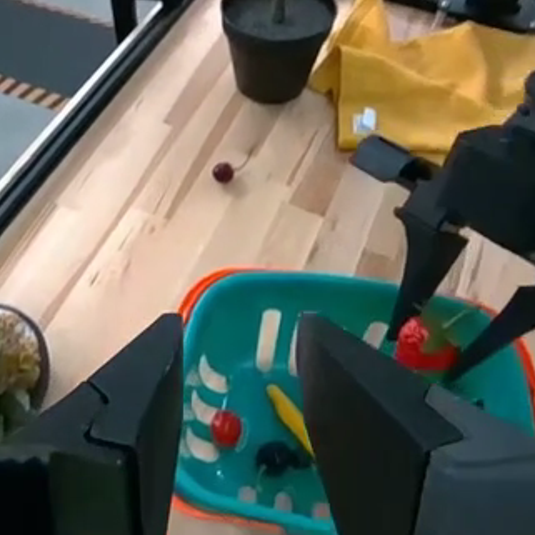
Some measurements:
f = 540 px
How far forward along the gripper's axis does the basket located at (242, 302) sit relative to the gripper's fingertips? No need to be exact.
10 in
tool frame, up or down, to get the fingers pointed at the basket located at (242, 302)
down
